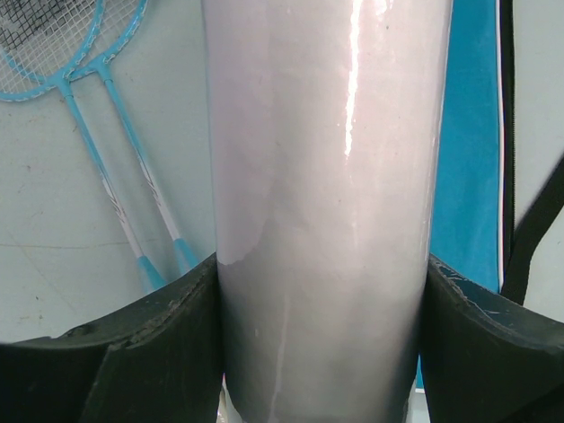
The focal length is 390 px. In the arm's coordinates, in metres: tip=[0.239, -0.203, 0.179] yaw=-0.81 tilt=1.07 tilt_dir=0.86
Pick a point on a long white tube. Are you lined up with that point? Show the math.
Long white tube: pixel (327, 63)
Spot straight below the gripper: (323, 254)
Gap right in the image ≈ 0.016 m
Gap up in the image ≈ 0.034 m
Image right, in the arm's axes = (cos(yaw), sin(yaw)) = (cos(-0.81), sin(-0.81)) = (0.689, -0.724)
Image up, in the arm's axes = (-sin(yaw), cos(yaw)) = (0.724, 0.689)
Move = gap right × image right + gap up × image up = 0.016 × (0.689, -0.724) + 0.034 × (0.724, 0.689) = (0.036, 0.012) m
New position = tip + move = (0.239, -0.203) + (0.036, 0.012) = (0.275, -0.191) m
Distance to move = √(0.036² + 0.012²) = 0.038 m
Lined up (within 0.02 m)? 0.038 ≥ 0.02, so no
